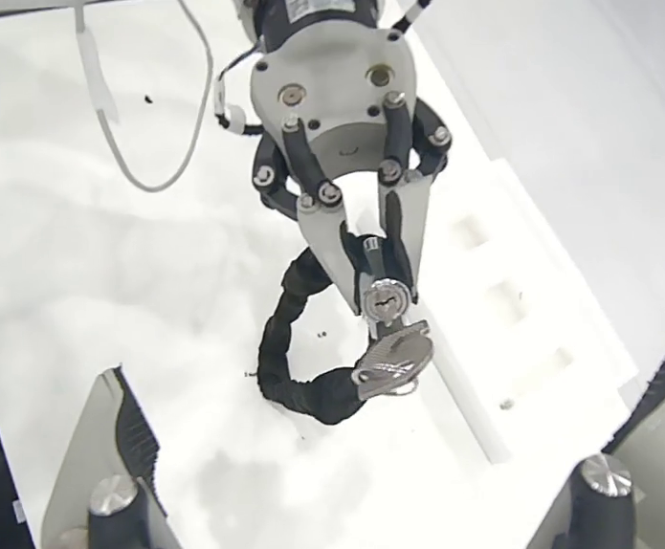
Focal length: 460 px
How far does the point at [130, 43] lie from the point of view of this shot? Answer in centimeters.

57.3 cm.

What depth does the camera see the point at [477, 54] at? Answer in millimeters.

1686 mm.

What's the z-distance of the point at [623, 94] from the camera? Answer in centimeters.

179.0 cm.

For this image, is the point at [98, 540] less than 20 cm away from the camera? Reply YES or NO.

YES.

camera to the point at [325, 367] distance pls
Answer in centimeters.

45.4 cm.

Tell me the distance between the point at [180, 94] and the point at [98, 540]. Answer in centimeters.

55.9 cm.

